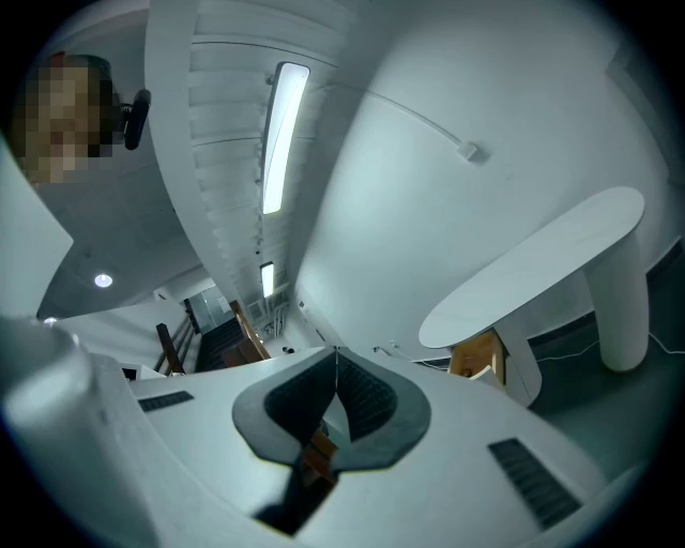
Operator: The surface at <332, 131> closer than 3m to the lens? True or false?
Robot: true
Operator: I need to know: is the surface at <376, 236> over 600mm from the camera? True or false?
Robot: true
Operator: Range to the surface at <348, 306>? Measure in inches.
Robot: 88.7in
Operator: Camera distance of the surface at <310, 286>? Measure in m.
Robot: 2.876m
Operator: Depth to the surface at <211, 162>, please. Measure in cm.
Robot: 94.6cm
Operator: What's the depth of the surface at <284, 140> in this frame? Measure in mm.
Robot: 903mm
